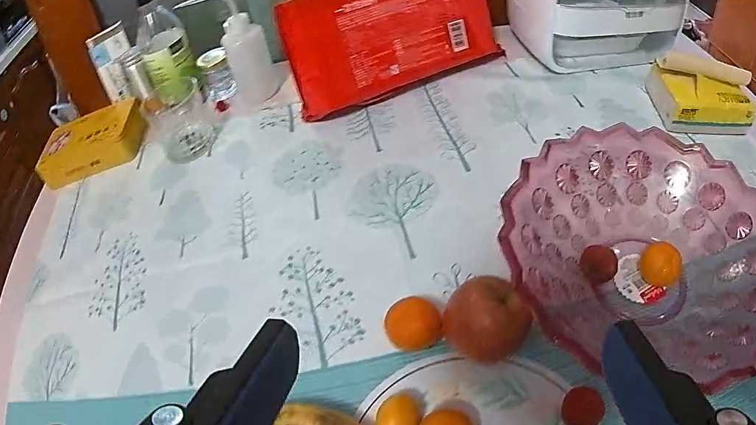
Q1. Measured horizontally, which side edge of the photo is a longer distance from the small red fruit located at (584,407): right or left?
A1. left

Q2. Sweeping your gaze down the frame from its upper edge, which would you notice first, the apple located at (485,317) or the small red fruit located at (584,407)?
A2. the apple

